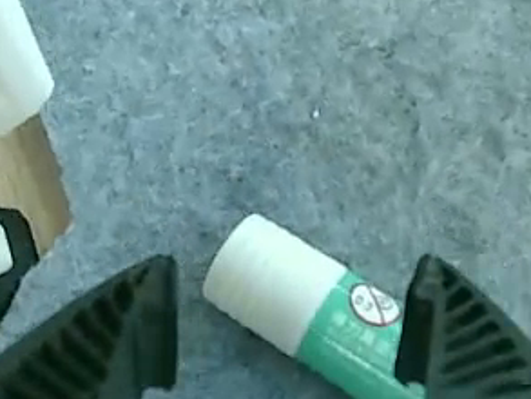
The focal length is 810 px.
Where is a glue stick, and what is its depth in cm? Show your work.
Location: (296, 296)
Opposite edges: (306, 363), (361, 278)
Size in pixels = √((361 − 306)² + (363 − 278)²) = 101 px
Physical size ≈ 1.8 cm
Depth = focal length × physical size / size in pixels = 810 × 1.8 / 101 = 14.4 cm
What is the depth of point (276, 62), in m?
0.190
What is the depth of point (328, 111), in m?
0.184
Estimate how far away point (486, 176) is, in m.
0.175
